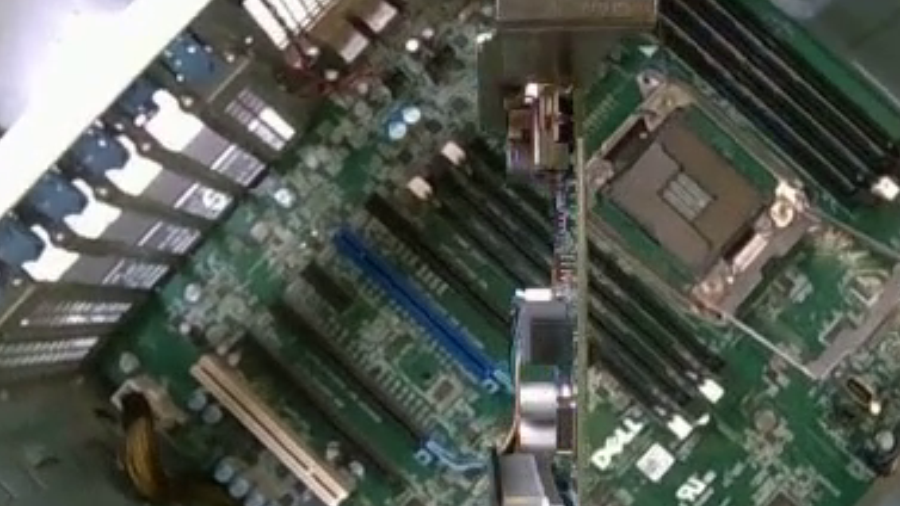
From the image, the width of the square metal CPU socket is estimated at 5.6 centimetres.
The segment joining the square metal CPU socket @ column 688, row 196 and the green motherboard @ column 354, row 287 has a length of 15.1 centimetres.
